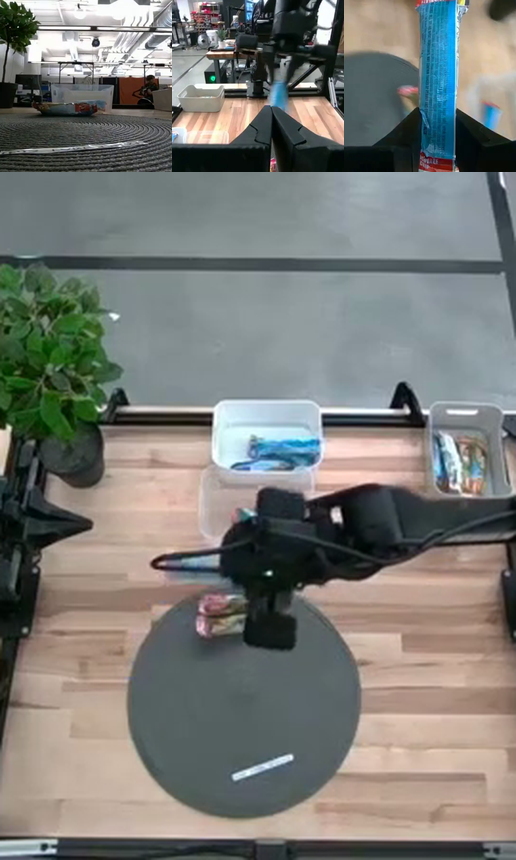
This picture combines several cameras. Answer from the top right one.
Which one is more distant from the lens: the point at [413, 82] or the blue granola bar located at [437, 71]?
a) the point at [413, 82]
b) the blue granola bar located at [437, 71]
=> a) the point at [413, 82]
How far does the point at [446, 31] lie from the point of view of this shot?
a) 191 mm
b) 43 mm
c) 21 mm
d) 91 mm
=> d) 91 mm
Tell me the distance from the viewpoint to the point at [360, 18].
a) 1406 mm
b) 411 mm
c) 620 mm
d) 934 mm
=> b) 411 mm
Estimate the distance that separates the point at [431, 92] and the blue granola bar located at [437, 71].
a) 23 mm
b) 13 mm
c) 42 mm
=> b) 13 mm
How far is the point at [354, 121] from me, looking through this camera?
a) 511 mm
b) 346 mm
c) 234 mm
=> b) 346 mm
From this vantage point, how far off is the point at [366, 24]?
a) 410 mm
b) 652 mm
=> a) 410 mm
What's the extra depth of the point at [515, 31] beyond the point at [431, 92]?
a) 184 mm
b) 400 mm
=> b) 400 mm
